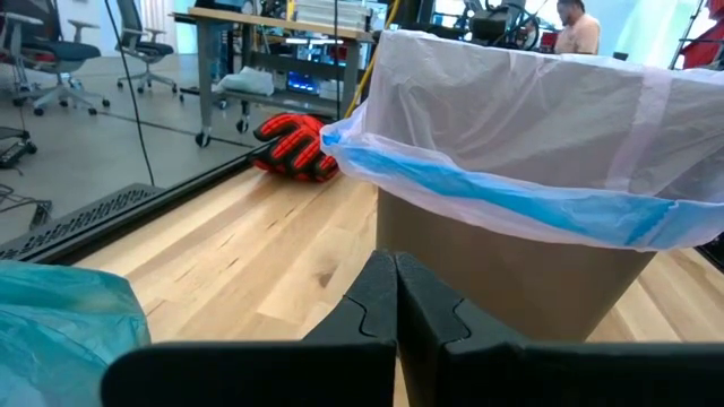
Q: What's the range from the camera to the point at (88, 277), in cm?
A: 21.8 cm
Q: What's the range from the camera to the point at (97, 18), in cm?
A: 416.3 cm
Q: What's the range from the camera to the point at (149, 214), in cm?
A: 43.8 cm
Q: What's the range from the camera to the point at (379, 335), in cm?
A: 6.0 cm
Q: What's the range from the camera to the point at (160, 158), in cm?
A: 265.0 cm
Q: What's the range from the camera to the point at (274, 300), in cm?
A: 33.9 cm
